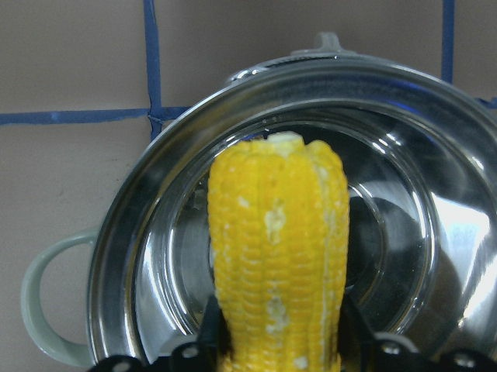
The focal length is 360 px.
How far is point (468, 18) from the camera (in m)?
0.290
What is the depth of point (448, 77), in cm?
29.5
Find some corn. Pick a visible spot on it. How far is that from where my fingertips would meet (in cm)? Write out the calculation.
Where the fingertips would meet: at (278, 315), depth ≈ 16.0 cm
Corn: at (279, 256), depth ≈ 12.9 cm
Forward = object depth - fingertip depth = 12.9 - 16.0 = -3.1 cm
Right of the fingertips ≈ -0.2 cm
Down from the fingertips ≈ -3.3 cm
Straight-line distance = √(forward² + right² + down²) = √((-3.1)² + (-0.2)² + (-3.3)²) = 4.5 cm
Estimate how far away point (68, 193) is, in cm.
28.9
